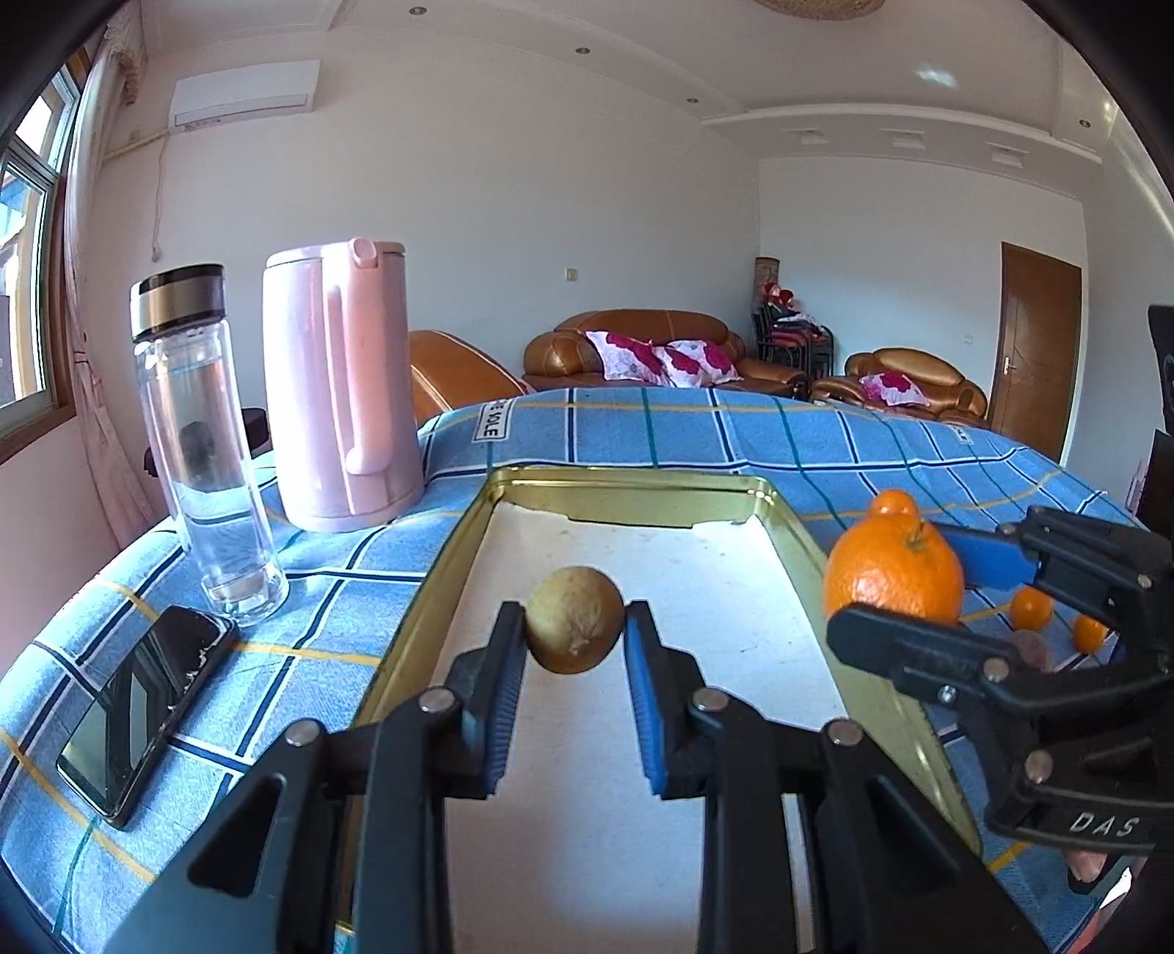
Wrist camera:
### In terms of the image's left and right, which way does the green-brown round fruit at [577, 607] go to reach the pink kettle?
left

### Pretend the robot grabs the pink kettle and brings it to the gold tin tray at [593, 494]. Does the gripper carry it left or right in the frame?
right

### If the robot picked up the pink kettle and carried it over to the gold tin tray at [593, 494], would it move up or down in the image?
down

### Is the green-brown round fruit at [577, 607] less than 0.4 in wide from edge to edge? True or false?
False

